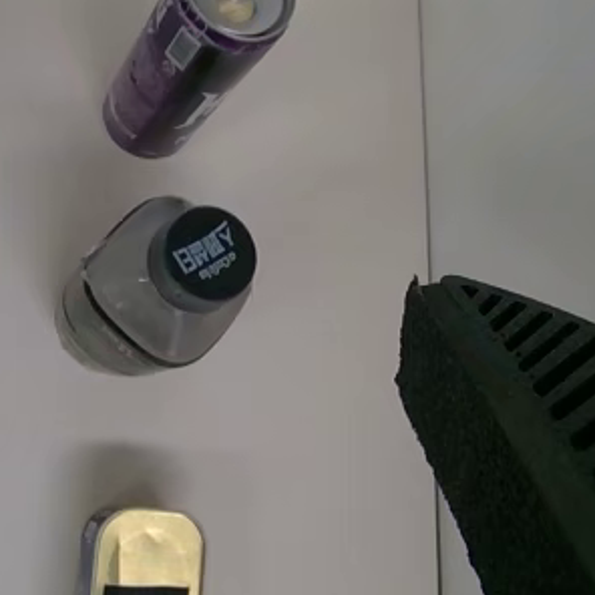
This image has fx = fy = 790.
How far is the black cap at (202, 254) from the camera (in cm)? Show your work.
Actual size ≈ 3.7 cm
Edge pixels: (163, 254), (256, 254)
Apparent size = 256 - 163 = 93 px
Distance = focal length × actual size / apparent size = 790 × 3.7 / 93 = 31.4 cm
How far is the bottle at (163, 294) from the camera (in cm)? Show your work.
Actual size ≈ 6.4 cm
Edge pixels: (105, 239), (214, 343)
Apparent size = √((214 - 105)² + (343 - 239)²) = 151 px
Distance = focal length × actual size / apparent size = 790 × 6.4 / 151 = 33.5 cm
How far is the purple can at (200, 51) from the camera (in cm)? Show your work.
Actual size ≈ 5.1 cm
Edge pixels: (155, 11), (235, 83)
Apparent size = √((235 - 155)² + (83 - 11)²) = 108 px
Distance = focal length × actual size / apparent size = 790 × 5.1 / 108 = 37.3 cm
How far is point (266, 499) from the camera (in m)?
0.46
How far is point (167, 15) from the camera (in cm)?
36.1
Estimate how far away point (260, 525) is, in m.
0.45
